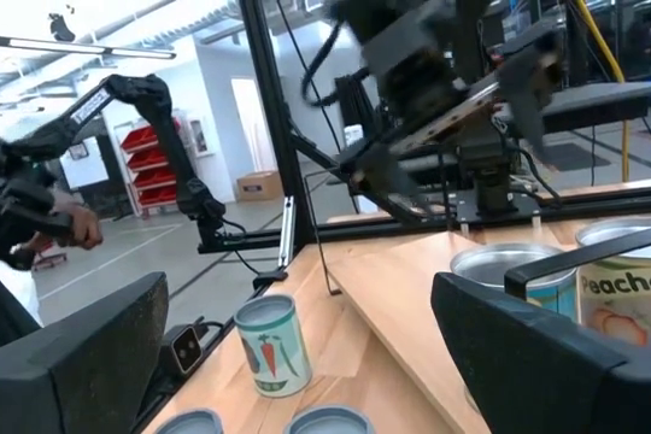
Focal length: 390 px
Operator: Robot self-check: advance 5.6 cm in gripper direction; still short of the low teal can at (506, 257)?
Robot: yes
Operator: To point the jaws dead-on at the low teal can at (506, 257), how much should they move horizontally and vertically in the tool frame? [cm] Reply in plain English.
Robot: In gripper coordinates, pointing the fingers straight at the low teal can at (506, 257) calls for a shift of 14.0 cm right and 5.3 cm down.
